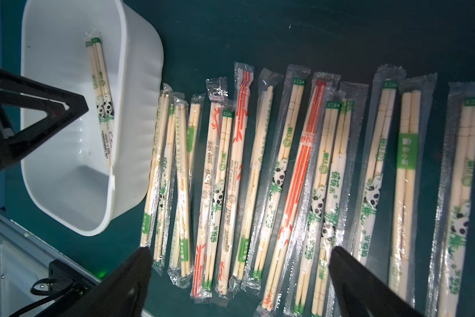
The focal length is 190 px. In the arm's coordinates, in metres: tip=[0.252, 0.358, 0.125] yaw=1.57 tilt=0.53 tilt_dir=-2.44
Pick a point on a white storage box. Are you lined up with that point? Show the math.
White storage box: at (73, 190)
Going straight down, the gripper lands at: (275, 199)
Error right in the image ≈ -0.275 m
Error up in the image ≈ -0.011 m (measured in the arm's xy plane; from this camera angle, the point appears above the landing spot)
Image right, in the arm's axes = (cos(yaw), sin(yaw)) = (cos(1.57), sin(1.57)) = (0.001, 1.000)
Image up, in the arm's axes = (-sin(yaw), cos(yaw)) = (-1.000, 0.001)
Move = error right · image right + error up · image up = -0.275 · (0.001, 1.000) + (-0.011) · (-1.000, 0.001) = (0.011, -0.275) m
Target = tip + move = (0.252, 0.358) + (0.011, -0.275) = (0.263, 0.083) m
Distance to move = √(0.011² + (-0.275)²) = 0.275 m
Lined up (within 0.02 m)? 0.275 ≥ 0.02, so no
